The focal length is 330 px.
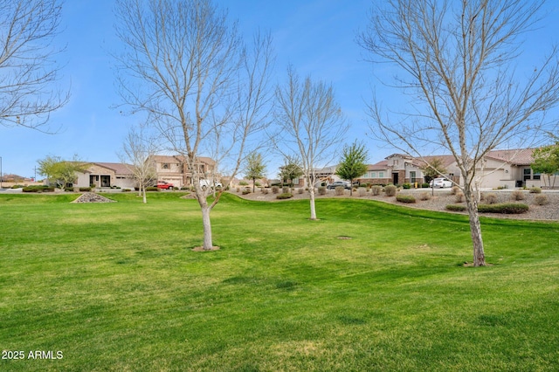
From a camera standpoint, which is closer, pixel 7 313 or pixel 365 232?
pixel 7 313

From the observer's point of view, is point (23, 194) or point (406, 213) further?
point (23, 194)

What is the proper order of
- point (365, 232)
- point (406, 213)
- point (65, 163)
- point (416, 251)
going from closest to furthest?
point (416, 251) < point (365, 232) < point (406, 213) < point (65, 163)

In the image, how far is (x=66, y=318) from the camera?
210 inches

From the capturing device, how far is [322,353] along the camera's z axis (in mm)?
3393

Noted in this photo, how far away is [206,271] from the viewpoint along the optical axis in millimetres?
8781

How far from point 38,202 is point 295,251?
3696 centimetres

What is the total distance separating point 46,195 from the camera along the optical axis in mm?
39406

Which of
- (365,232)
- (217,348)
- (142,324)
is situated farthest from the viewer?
(365,232)

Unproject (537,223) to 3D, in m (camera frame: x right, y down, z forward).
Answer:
(13.20, 1.90, 16.73)

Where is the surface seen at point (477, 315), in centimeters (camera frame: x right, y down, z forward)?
(250, 164, 414)

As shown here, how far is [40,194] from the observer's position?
39906mm

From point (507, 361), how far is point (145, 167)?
3970 centimetres

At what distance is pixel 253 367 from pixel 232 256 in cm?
758

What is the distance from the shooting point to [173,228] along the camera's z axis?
54.7 ft

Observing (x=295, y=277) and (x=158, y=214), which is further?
(x=158, y=214)

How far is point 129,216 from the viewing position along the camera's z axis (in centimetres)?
2152

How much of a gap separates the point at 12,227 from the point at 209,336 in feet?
52.1

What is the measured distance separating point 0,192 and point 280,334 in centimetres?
5353

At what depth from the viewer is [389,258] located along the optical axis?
34.5 ft

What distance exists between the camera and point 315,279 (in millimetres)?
8102

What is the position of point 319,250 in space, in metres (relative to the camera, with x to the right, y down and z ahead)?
(1.43, 2.32, 11.81)

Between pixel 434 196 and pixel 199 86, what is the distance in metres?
22.0
